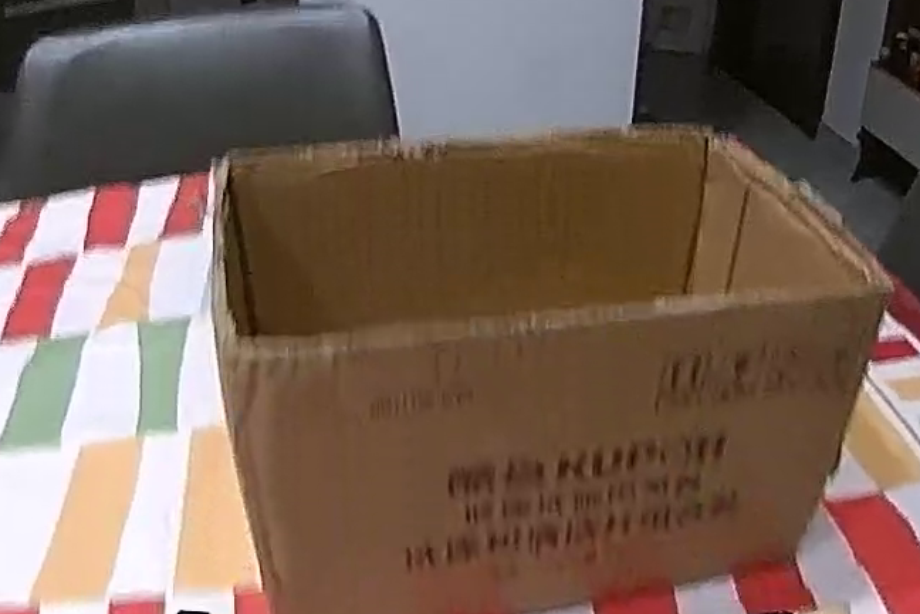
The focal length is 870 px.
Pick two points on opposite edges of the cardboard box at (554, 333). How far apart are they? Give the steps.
Actual size ≈ 20.2 cm
Opposite edges: (536, 139), (580, 599)
Size in pixels = √((580 − 536)² + (599 − 139)²) = 462 px
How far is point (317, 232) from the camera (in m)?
0.377
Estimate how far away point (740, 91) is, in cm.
317.5
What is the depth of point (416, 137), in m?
1.497
